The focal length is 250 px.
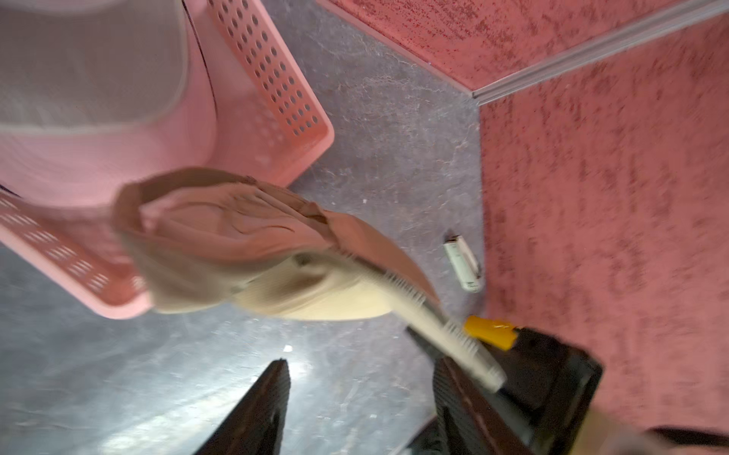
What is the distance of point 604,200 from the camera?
576 mm

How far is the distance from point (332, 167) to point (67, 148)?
0.896 feet

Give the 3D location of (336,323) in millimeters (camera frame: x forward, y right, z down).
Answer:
(398, -39, 142)

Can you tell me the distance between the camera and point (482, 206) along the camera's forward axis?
732 millimetres

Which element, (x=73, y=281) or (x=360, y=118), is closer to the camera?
(x=73, y=281)

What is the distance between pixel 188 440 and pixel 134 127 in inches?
11.77

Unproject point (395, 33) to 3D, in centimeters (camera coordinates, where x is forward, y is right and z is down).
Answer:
(51.3, 6.8, -36.2)

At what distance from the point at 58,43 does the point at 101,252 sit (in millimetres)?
155

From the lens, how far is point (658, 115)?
1.686 ft

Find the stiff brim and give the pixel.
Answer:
(354,303)

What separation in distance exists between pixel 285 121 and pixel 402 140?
10.16 inches

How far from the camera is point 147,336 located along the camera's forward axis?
251 millimetres

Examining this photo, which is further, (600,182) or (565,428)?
(600,182)

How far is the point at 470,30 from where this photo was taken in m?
0.515

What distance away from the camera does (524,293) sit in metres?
0.700

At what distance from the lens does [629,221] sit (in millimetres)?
548

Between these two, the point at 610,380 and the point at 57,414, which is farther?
the point at 610,380

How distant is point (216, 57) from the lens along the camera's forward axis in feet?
0.955
